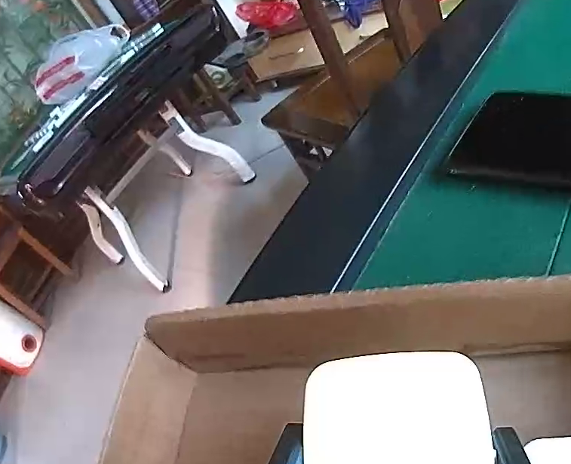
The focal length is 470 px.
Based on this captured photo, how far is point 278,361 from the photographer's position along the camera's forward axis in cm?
17.9

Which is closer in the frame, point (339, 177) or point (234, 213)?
point (339, 177)

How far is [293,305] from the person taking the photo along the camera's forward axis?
15.4 cm

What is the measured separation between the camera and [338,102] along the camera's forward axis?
3.073 ft

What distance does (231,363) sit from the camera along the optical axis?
19.1cm

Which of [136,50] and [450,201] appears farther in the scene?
[136,50]

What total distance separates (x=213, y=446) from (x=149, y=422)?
0.03m

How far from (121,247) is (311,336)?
224.4 cm

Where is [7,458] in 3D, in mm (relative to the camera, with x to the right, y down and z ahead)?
(-1470, 984, 1821)

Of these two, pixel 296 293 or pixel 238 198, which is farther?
pixel 238 198

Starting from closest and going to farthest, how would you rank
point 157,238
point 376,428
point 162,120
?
point 376,428 → point 162,120 → point 157,238

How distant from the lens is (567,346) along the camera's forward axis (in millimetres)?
125

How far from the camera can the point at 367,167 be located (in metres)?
0.26

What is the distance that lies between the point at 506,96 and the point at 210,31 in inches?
57.56

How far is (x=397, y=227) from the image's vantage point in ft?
0.73

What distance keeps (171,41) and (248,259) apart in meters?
0.79

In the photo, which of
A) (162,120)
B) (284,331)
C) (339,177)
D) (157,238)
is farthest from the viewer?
(157,238)

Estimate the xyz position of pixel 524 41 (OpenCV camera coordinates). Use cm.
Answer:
(16.5, -15.2, 29.5)

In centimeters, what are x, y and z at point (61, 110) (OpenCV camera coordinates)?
(-79.9, -45.1, 146.4)

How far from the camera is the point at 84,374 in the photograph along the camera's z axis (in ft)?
5.81

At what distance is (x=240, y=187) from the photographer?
1.98 m

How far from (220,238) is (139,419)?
1630 millimetres

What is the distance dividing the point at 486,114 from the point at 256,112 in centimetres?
231.5
